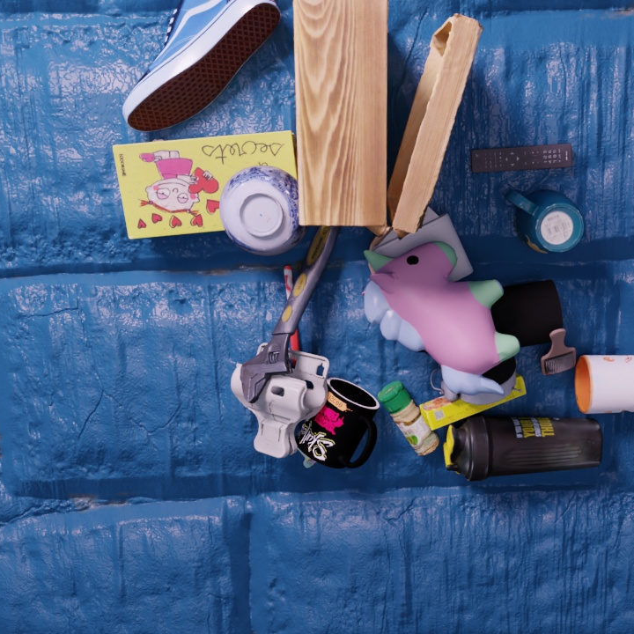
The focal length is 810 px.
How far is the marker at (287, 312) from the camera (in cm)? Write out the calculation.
Edge pixels: (284, 266), (292, 350)
Real size parallel to the image plane ≈ 11.7 cm
Apparent size = √((292 − 284)² + (350 − 266)²) = 84 px
Distance from the camera = focal length × real size / apparent size = 810 × 11.7 / 84 = 112.8 cm
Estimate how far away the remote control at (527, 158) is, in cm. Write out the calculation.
Edge pixels: (470, 161), (572, 155)
Real size parallel to the image plane ≈ 13.8 cm
Apparent size = √((572 − 470)² + (161 − 155)²) = 102 px
Distance from the camera = focal length × real size / apparent size = 810 × 13.8 / 102 = 109.6 cm
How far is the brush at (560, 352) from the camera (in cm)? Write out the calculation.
Edge pixels: (558, 328), (558, 373)
Real size parallel to the image plane ≈ 6.2 cm
Apparent size = 373 − 328 = 45 px
Distance from the camera = focal length × real size / apparent size = 810 × 6.2 / 45 = 111.6 cm
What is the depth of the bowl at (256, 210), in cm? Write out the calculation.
Edge pixels: (262, 165), (262, 255)
Real size parallel to the image plane ≈ 11.1 cm
Apparent size = 255 − 165 = 90 px
Distance from the camera = focal length × real size / apparent size = 810 × 11.1 / 90 = 99.9 cm
